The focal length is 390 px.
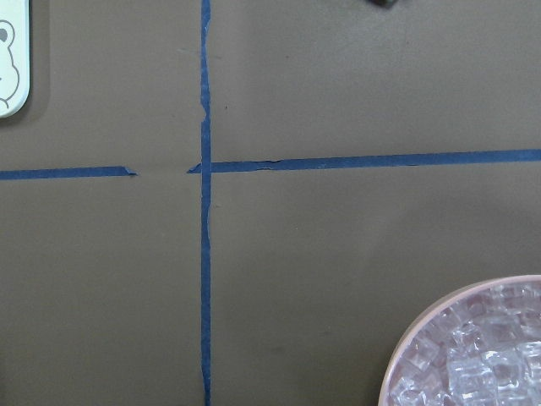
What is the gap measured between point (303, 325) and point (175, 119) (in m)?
0.23

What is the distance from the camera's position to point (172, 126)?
388mm

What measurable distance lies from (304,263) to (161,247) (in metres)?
0.14

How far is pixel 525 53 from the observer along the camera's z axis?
0.33m

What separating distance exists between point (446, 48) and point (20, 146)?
437 millimetres

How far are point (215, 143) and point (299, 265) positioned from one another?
5.57 inches

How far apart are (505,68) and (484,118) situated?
0.04 meters

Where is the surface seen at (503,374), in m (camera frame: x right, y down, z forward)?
(0.160, 0.119, 0.268)

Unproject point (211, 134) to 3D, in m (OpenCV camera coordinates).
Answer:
(-0.058, -0.066, 0.380)

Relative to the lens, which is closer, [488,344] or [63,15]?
[488,344]

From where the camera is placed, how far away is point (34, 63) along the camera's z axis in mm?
420

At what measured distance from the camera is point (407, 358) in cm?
28.8

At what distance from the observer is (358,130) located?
354mm

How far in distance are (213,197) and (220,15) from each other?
6.99 inches

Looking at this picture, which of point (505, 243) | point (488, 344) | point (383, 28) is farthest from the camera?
point (383, 28)

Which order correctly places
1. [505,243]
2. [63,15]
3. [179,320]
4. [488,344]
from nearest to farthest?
[488,344] → [505,243] → [179,320] → [63,15]

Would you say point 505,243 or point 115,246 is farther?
point 115,246

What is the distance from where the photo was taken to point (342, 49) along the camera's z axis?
1.176ft

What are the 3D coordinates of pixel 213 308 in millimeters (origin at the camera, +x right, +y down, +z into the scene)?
(-56, 103, 376)

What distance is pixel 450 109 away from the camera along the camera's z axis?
340 mm

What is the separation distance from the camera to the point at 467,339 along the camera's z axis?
282 mm

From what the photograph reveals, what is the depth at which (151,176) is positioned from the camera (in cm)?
39.1
